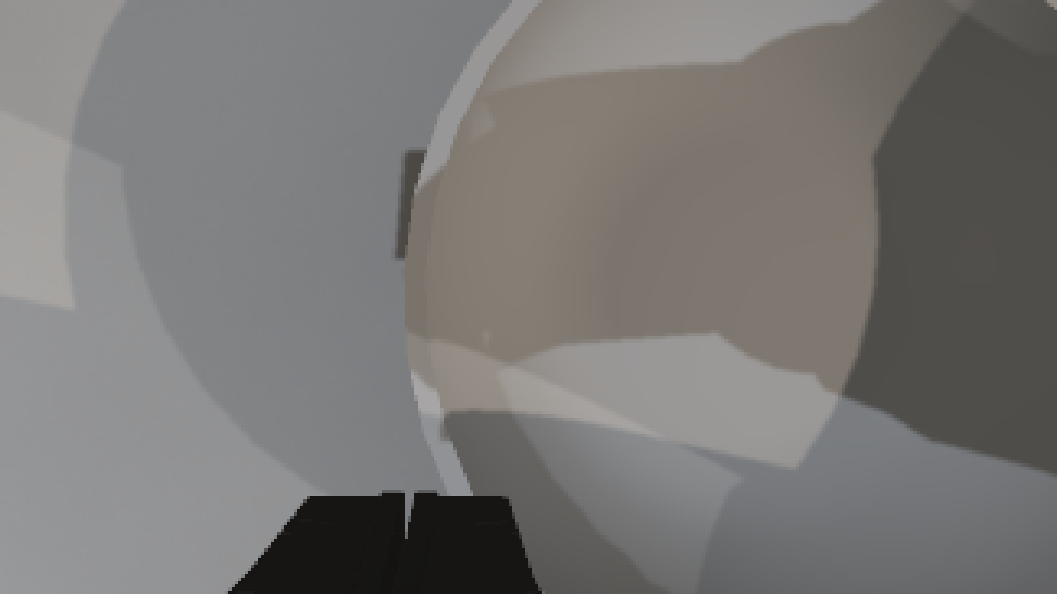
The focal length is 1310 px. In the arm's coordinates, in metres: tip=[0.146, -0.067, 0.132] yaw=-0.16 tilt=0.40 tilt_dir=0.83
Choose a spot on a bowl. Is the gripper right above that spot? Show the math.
Bowl: at (800, 305)
Going straight down, the gripper lands at: (321, 435)
Gap right in the image ≈ 0.079 m
Gap up in the image ≈ 0.021 m
Image right, in the arm's axes = (cos(yaw), sin(yaw)) = (cos(-0.16), sin(-0.16)) = (0.987, -0.159)
Image up, in the arm's axes = (-sin(yaw), cos(yaw)) = (0.159, 0.987)
Move = gap right × image right + gap up × image up = 0.079 × (0.987, -0.159) + 0.021 × (0.159, 0.987) = (0.081, 0.008) m
New position = tip + move = (0.146, -0.067) + (0.081, 0.008) = (0.227, -0.059) m
Distance to move = √(0.081² + 0.008²) = 0.081 m
Lined up (within 0.02 m)? 0.081 ≥ 0.02, so no
